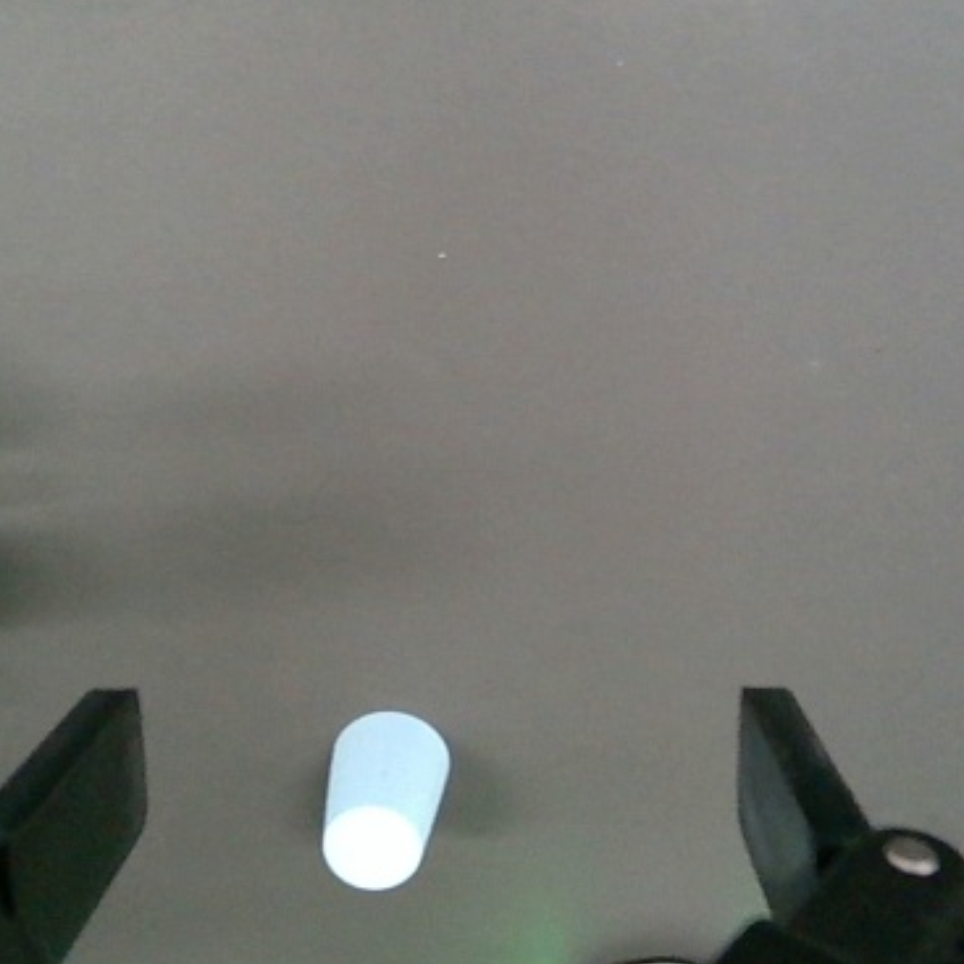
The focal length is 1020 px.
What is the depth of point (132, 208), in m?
0.572
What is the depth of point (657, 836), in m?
0.676
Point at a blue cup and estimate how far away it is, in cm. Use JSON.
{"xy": [387, 797], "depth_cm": 58.5}
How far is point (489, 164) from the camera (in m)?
0.560
